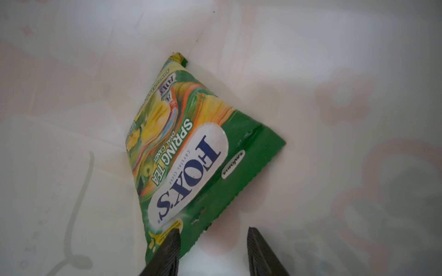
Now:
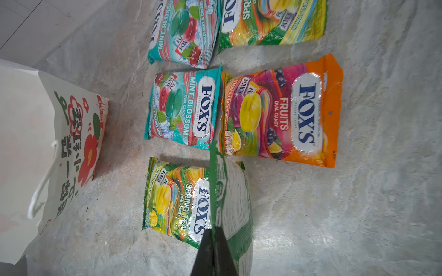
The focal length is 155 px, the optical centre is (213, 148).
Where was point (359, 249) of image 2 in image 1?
out of view
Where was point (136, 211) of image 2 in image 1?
out of view
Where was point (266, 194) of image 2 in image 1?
out of view
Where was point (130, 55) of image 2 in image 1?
out of view
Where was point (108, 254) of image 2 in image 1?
out of view
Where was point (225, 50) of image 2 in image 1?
out of view
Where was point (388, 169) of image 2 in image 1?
out of view
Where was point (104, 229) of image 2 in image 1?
out of view
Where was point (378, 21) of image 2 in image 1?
out of view
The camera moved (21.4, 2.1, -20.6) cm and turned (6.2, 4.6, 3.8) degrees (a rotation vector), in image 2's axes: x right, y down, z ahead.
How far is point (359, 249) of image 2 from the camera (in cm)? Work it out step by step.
In image 1: out of view, so can't triangulate
Depth ≈ 20.0 cm
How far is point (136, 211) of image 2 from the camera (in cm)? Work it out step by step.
In image 1: out of view, so can't triangulate
Depth ≈ 34.7 cm
